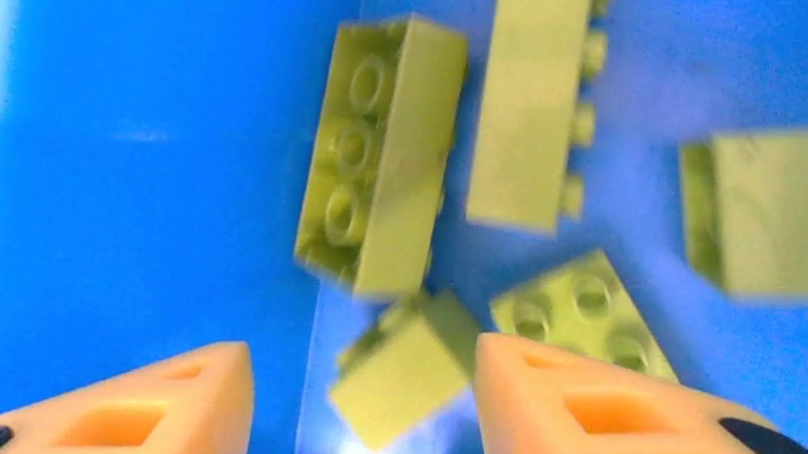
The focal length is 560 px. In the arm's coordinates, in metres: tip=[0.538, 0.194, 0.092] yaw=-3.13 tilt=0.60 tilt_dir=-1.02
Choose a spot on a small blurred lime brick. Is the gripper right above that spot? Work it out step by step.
Small blurred lime brick: at (405, 371)
Going straight down, the gripper lands at: (417, 314)
Error right in the image: about -0.002 m
Error up in the image: about -0.013 m
Image right, in the arm's axes = (cos(yaw), sin(yaw)) = (cos(-3.13), sin(-3.13)) = (-1.000, -0.012)
Image up, in the arm's axes = (-sin(yaw), cos(yaw)) = (0.012, -1.000)
Move = error right * image right + error up * image up = -0.002 * (-1.000, -0.012) + (-0.013) * (0.012, -1.000) = (0.002, 0.013) m
Goal = tip + move = (0.538, 0.194) + (0.002, 0.013) = (0.540, 0.207) m
Length of the move = sqrt(0.002^2 + 0.013^2) = 0.013 m
Lined up (within 0.02 m)? 0.013 < 0.02, so yes
